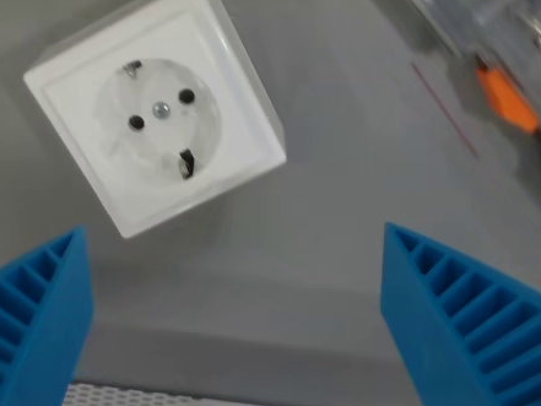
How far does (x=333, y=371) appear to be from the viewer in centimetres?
31.9

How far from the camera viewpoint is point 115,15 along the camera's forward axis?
0.830ft

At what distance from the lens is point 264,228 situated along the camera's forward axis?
0.966 feet

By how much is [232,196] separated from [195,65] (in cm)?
7.8

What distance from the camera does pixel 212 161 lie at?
230mm

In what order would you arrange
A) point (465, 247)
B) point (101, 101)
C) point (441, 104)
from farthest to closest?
point (465, 247) → point (441, 104) → point (101, 101)

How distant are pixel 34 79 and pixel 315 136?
106 mm

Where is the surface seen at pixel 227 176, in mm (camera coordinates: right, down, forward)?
(-13, -8, 232)

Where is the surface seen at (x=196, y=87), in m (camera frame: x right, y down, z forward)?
(-0.023, -0.036, 0.238)

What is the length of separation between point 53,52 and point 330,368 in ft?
0.565

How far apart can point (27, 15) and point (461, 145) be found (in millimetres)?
164

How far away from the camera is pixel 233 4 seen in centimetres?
26.4

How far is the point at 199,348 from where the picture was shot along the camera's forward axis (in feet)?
1.025

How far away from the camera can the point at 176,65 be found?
0.775ft

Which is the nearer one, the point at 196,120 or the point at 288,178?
the point at 196,120

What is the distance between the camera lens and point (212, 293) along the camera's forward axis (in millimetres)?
304

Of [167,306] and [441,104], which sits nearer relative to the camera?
[441,104]

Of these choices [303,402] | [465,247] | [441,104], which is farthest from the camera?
[303,402]

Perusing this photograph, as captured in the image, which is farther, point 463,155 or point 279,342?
point 279,342

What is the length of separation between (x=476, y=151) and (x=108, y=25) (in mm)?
144

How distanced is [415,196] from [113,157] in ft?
0.400

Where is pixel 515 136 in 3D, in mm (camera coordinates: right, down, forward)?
(91, -24, 287)

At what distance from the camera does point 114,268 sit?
29.7 cm
